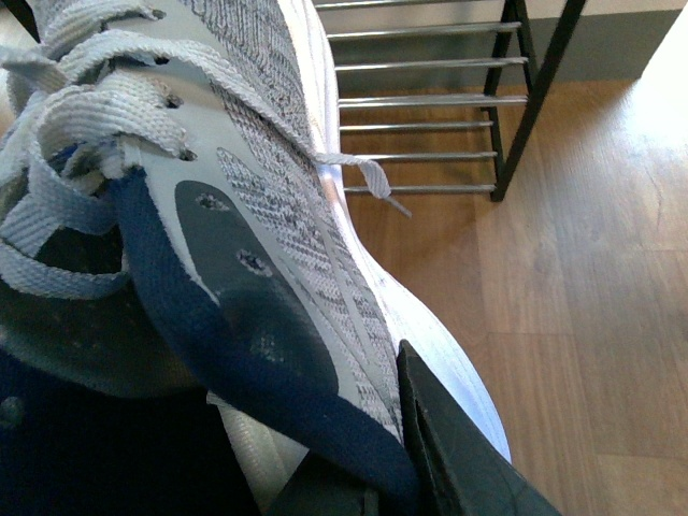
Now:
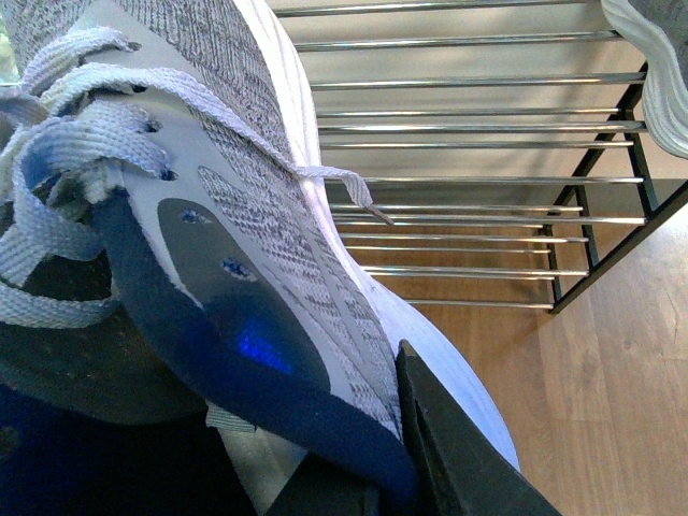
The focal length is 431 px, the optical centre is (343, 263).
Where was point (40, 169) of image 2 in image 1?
moved
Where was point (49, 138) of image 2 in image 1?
moved
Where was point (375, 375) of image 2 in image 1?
moved
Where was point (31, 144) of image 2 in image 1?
moved
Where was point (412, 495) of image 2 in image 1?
on the gripper
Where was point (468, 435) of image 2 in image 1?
on the gripper
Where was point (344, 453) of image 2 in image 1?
on the gripper
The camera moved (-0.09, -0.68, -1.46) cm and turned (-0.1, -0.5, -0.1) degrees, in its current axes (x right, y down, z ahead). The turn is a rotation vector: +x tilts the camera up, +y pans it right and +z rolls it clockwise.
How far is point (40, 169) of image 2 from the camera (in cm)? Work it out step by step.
In image 1: it moved, so can't triangulate
Depth by eye: about 6.9 cm
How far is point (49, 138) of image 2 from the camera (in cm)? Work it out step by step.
In image 1: it moved, so can't triangulate
Depth by eye: about 6.8 cm
